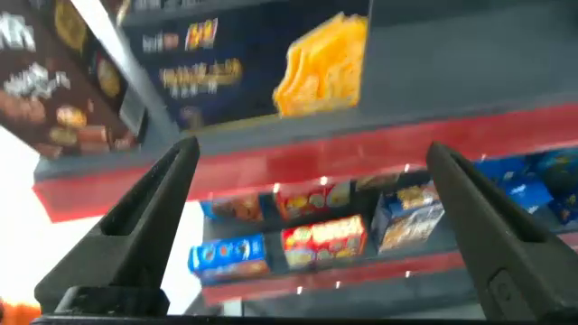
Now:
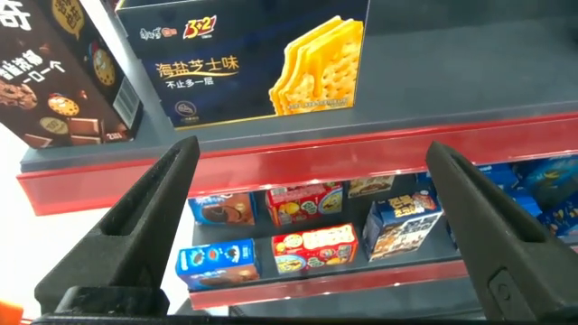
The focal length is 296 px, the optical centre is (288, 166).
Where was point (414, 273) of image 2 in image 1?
[423, 262]
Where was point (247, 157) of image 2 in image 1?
[252, 157]
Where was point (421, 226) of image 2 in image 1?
[430, 216]
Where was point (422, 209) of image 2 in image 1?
[430, 200]
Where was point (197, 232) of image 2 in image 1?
[207, 228]
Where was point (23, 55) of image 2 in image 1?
[30, 70]
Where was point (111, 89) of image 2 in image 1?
[116, 99]
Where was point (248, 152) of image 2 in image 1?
[254, 152]
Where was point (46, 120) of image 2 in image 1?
[55, 131]
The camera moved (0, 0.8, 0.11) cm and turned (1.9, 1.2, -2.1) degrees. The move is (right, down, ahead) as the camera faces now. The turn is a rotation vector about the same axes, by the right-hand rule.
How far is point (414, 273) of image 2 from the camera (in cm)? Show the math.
In image 1: (423, 262)
Lens distortion: small
Corrected for the turn = (423, 262) rotated by (-1.9, -1.2, 2.1) degrees = (413, 277)
Disparity in y = 277 − 273 = 4 px, too small to triangulate
Depth by eye ≈ 54.0 cm
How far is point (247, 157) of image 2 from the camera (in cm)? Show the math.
In image 1: (252, 157)
Lens distortion: small
Corrected for the turn = (252, 157) rotated by (-1.9, -1.2, 2.1) degrees = (246, 165)
Disparity in y = 165 − 157 = 8 px, too small to triangulate
Depth by eye ≈ 23.5 cm
